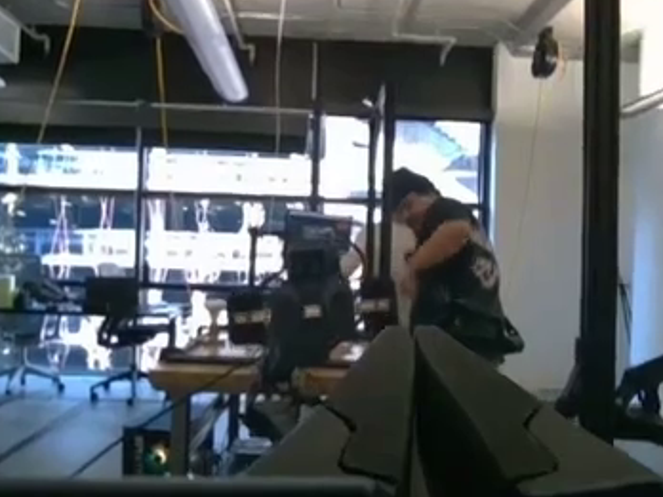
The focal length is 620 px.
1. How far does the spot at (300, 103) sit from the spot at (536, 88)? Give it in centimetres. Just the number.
183.2
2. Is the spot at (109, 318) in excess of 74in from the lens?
yes
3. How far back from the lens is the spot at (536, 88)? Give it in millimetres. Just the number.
4678
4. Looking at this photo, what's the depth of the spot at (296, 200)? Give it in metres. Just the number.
4.815
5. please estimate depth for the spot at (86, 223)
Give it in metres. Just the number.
4.774
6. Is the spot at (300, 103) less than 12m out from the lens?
yes
